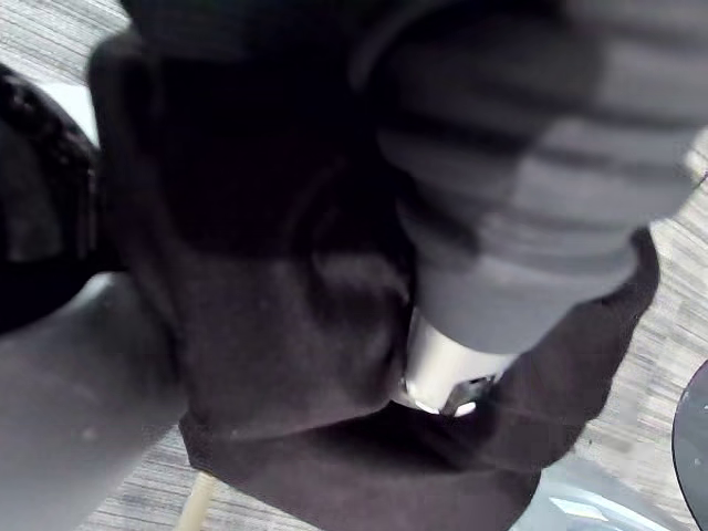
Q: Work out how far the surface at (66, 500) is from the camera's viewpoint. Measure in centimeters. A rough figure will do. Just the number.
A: 9
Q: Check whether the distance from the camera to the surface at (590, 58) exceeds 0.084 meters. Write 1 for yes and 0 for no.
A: 0
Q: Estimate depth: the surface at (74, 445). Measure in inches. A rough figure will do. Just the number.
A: 3
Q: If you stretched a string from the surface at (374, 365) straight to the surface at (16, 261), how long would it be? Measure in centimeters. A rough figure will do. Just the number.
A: 10
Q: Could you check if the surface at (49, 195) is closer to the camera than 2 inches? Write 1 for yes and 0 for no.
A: 0
